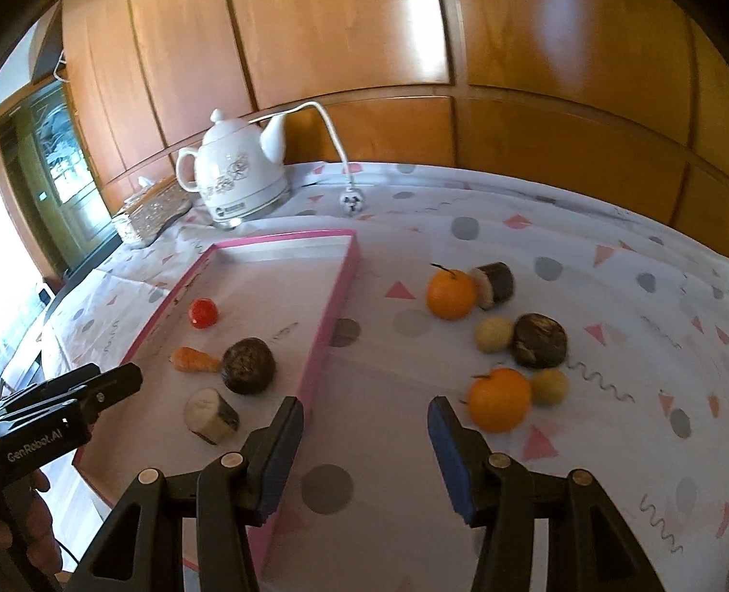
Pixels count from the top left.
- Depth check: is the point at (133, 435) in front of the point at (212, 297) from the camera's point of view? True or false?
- True.
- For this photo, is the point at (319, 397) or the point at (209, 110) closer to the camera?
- The point at (319, 397).
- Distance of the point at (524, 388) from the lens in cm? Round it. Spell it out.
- Fourteen centimetres.
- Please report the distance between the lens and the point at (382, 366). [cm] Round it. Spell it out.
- Twenty centimetres.
